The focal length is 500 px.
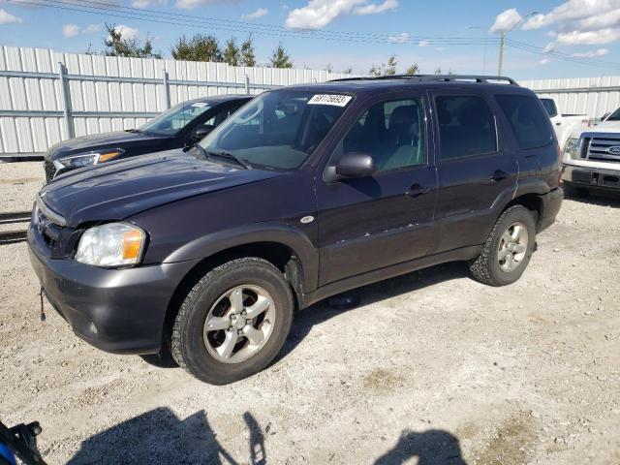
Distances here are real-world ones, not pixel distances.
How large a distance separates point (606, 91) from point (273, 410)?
19.5 meters

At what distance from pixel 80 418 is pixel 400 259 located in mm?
2421

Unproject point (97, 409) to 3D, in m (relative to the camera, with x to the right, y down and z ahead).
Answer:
(-1.25, 1.04, 2.90)

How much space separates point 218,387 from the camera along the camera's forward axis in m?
3.12

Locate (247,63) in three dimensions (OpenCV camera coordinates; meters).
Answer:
(-4.44, -12.02, 35.25)

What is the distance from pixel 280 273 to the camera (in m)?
3.21

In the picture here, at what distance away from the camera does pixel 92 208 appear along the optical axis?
2816 millimetres

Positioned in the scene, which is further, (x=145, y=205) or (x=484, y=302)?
(x=484, y=302)

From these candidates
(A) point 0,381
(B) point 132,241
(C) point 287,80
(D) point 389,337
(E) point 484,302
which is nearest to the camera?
(B) point 132,241

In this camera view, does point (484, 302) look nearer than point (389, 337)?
No

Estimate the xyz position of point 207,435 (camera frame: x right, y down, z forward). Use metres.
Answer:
(-0.56, 1.11, 2.70)

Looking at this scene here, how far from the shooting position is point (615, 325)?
161 inches

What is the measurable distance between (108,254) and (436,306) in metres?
2.83

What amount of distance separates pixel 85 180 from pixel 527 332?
3492 mm

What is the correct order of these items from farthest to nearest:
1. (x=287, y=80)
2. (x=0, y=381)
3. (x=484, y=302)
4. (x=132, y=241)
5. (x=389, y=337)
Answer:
1. (x=287, y=80)
2. (x=484, y=302)
3. (x=389, y=337)
4. (x=0, y=381)
5. (x=132, y=241)

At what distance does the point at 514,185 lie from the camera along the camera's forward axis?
447cm

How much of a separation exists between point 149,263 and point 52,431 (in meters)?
1.07

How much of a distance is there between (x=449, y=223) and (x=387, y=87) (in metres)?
1.21

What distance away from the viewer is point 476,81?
15.3 feet

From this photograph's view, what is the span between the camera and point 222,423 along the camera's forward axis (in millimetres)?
2785

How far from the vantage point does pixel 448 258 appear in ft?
14.1

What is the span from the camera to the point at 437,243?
4.07 meters

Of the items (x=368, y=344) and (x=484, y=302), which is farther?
(x=484, y=302)
